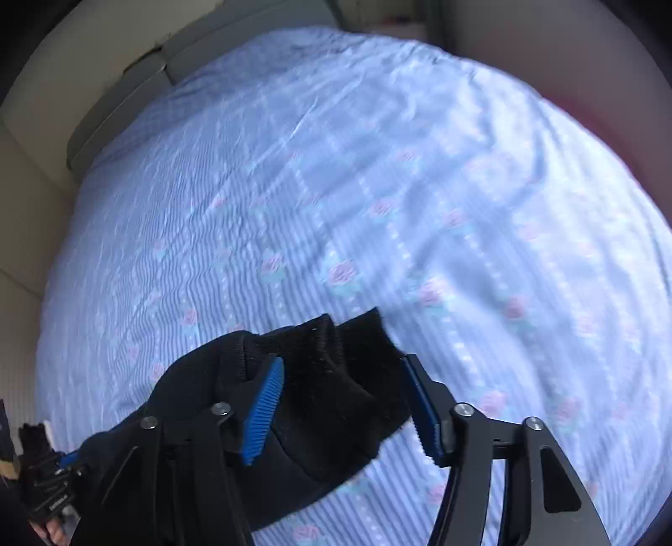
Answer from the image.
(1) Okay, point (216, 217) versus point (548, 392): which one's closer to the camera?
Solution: point (548, 392)
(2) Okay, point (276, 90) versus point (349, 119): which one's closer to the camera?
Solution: point (349, 119)
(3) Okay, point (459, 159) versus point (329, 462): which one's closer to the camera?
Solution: point (329, 462)
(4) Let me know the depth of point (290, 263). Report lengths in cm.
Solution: 22.6 centimetres
